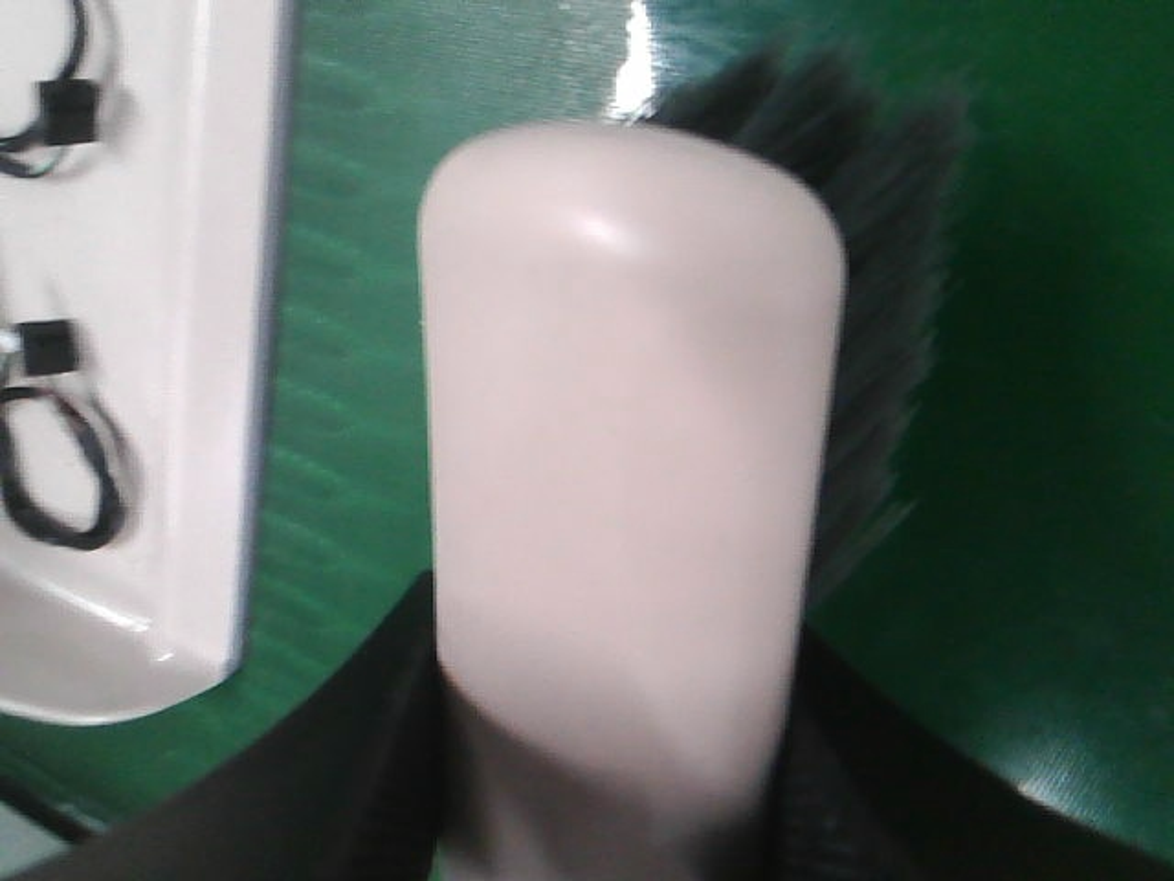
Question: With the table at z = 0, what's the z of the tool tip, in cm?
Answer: The drop is 8.4 centimeters.

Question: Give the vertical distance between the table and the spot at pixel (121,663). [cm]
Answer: It's 1.6 centimeters up.

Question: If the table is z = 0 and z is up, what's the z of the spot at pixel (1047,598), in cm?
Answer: It's 0.0 centimeters up.

